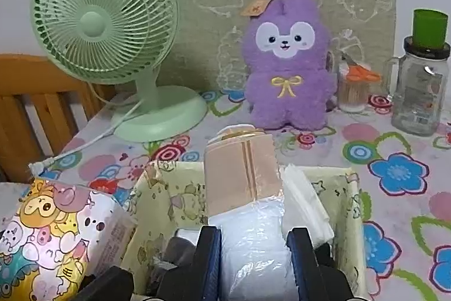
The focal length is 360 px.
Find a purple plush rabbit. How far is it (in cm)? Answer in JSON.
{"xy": [289, 86], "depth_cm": 52.8}
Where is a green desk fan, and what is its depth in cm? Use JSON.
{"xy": [103, 1], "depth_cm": 40.1}
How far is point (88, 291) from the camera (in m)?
0.10
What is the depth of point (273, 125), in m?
0.56
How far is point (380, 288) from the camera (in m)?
0.31
